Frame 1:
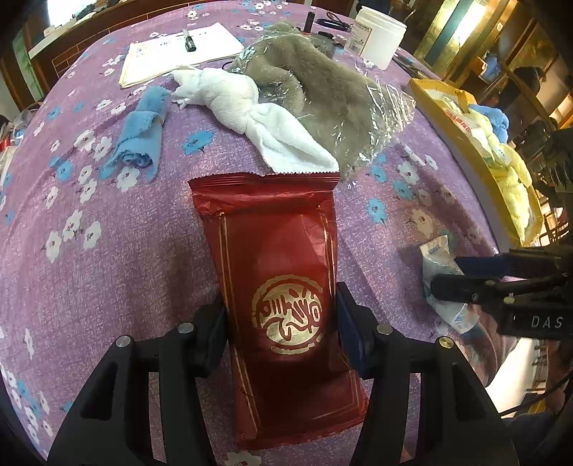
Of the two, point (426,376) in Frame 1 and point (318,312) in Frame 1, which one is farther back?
point (318,312) in Frame 1
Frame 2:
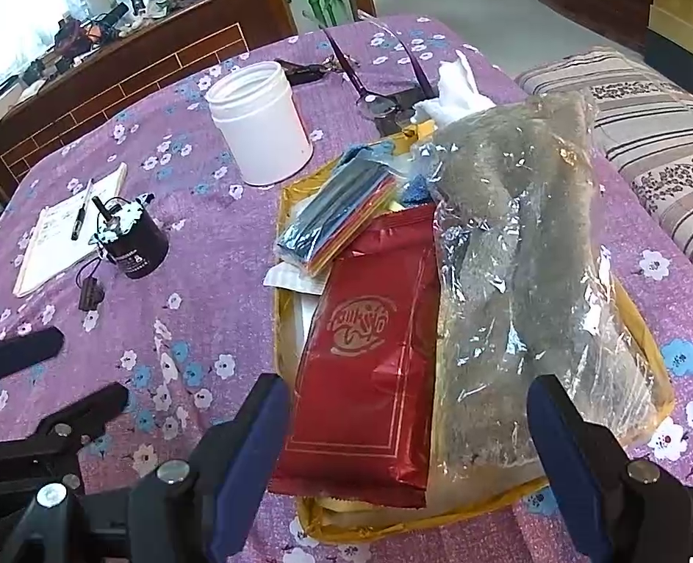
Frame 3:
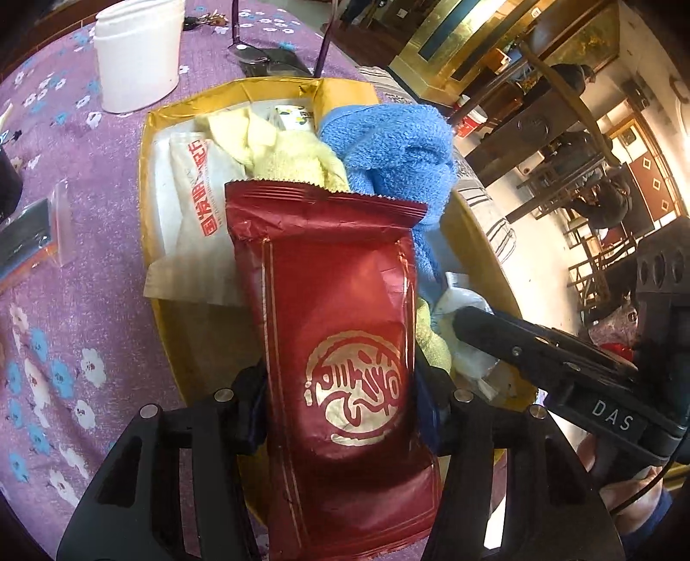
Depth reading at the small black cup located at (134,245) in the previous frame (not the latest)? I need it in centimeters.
40.5
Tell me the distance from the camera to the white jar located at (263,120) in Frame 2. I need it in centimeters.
40.7
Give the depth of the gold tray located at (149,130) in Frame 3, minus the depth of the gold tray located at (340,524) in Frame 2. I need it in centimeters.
-7.9
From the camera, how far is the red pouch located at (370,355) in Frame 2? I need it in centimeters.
21.2
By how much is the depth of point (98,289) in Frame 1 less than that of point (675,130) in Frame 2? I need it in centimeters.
43.4
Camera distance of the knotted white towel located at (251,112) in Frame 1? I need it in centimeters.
15.2
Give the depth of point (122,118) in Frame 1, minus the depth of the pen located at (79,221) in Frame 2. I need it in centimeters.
-38.1
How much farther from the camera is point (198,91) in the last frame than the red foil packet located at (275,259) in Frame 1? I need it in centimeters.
7.0
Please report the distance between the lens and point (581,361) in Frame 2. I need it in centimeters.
15.4
